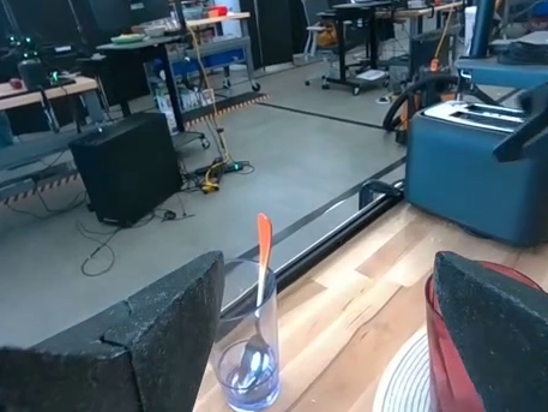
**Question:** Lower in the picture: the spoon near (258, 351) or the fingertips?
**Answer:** the spoon near (258, 351)

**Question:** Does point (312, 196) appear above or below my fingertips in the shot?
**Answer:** above

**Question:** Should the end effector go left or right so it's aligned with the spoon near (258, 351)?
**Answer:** left

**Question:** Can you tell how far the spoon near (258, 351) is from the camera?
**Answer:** about 14.2 in

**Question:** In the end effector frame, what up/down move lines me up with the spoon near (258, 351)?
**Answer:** down 7.9 in

